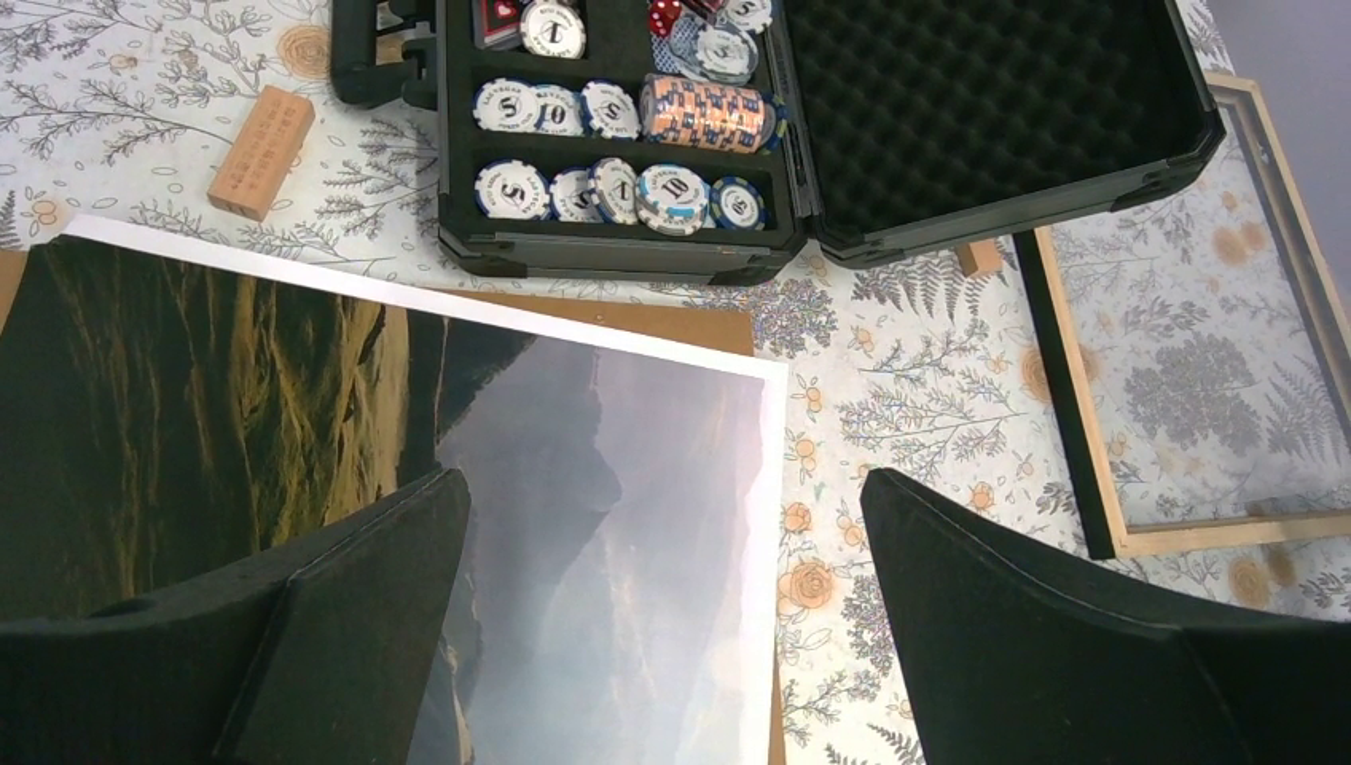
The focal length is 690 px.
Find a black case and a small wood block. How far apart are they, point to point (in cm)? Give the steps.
Black case: pixel (1001, 115), depth ~ 39.4 cm
Small wood block: pixel (265, 150), depth ~ 36.4 cm
Gap in the image plane ~ 41.0 cm
Depth gap = 39.4 - 36.4 = 3.0 cm
Straight-line distance = sqrt(gap in the image plane**2 + depth gap**2) = sqrt(41.0**2 + 3.0**2) = 41.1 cm
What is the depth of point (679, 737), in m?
0.352
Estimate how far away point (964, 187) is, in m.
0.394
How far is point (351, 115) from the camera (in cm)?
39.9
